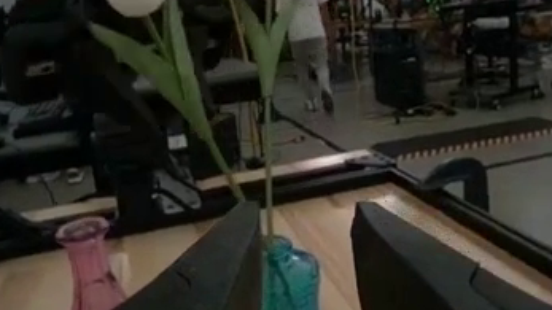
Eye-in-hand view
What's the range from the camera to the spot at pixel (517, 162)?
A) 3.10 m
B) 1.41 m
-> A)
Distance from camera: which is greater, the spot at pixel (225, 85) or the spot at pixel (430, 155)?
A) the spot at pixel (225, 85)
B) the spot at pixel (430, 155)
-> B)
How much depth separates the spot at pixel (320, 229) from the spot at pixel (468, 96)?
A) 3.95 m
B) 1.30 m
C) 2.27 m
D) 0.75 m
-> A)
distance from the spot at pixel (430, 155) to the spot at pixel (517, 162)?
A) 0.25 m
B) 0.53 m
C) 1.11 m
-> B)
